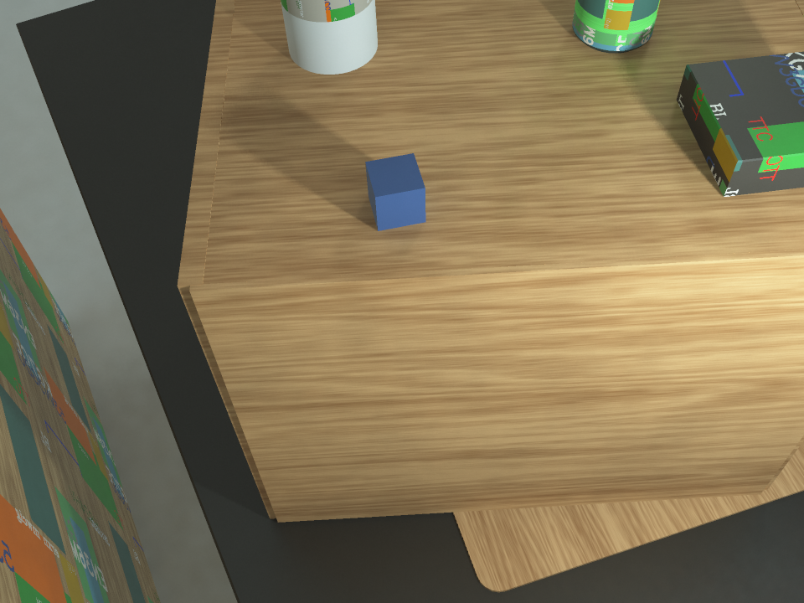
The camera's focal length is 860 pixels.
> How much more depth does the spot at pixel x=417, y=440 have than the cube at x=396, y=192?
around 15.1 cm
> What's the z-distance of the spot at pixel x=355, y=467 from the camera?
around 64.0 cm
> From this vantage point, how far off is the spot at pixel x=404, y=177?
around 46.6 cm
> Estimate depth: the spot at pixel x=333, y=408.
around 56.7 cm
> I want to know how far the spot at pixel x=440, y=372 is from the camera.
around 53.8 cm
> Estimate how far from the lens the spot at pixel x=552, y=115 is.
around 53.2 cm
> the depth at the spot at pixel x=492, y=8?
around 59.9 cm
